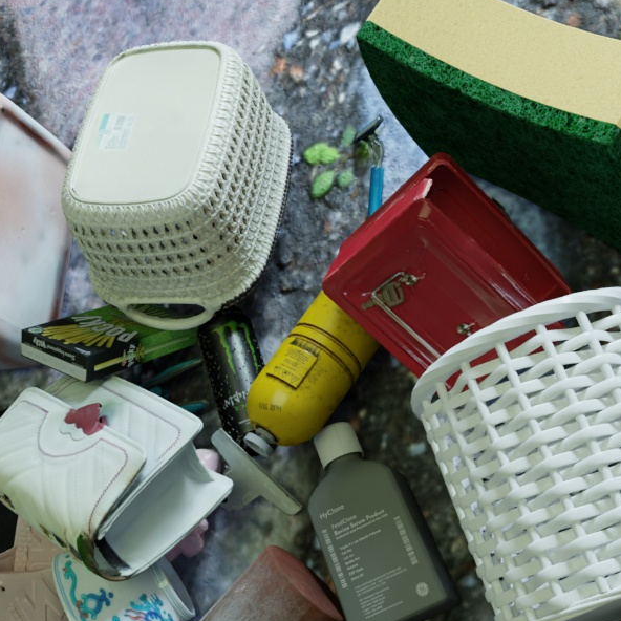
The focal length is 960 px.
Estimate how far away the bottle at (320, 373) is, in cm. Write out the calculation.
Edge pixels: (352, 317), (252, 450)
Actual size ≈ 14.0 cm
Apparent size = √((352 − 252)² + (450 − 317)²) = 166 px
Distance = focal length × actual size / apparent size = 960 × 14.0 / 166 = 81.0 cm
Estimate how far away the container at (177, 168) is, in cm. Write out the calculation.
Edge pixels: (177, 41), (177, 329)
Actual size ≈ 26.3 cm
Apparent size = 329 − 41 = 288 px
Distance = focal length × actual size / apparent size = 960 × 26.3 / 288 = 87.7 cm
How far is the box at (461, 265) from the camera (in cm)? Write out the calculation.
Edge pixels: (433, 155), (566, 294)
Actual size ≈ 15.1 cm
Apparent size = √((566 − 433)² + (294 − 155)²) = 192 px
Distance = focal length × actual size / apparent size = 960 × 15.1 / 192 = 75.5 cm
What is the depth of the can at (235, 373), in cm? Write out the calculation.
Edge pixels: (220, 314), (259, 454)
Actual size ≈ 13.1 cm
Apparent size = √((259 − 220)² + (454 − 314)²) = 145 px
Distance = focal length × actual size / apparent size = 960 × 13.1 / 145 = 86.7 cm
